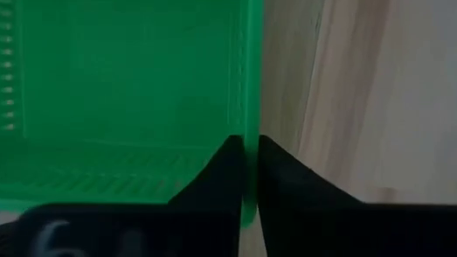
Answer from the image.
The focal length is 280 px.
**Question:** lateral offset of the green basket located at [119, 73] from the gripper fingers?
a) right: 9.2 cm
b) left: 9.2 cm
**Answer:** b)

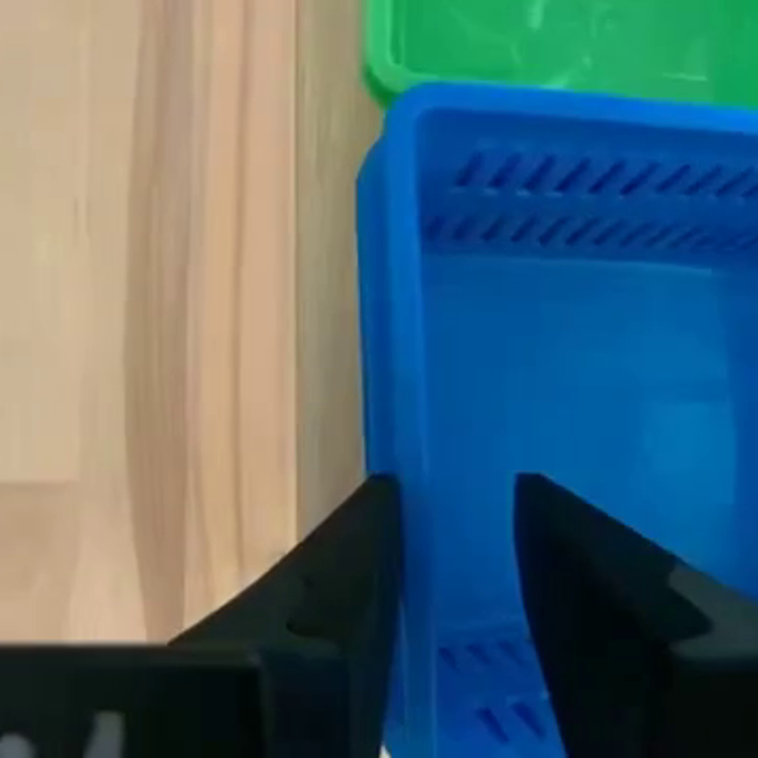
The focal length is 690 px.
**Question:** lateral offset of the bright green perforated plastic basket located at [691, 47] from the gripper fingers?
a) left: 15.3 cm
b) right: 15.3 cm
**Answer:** b)

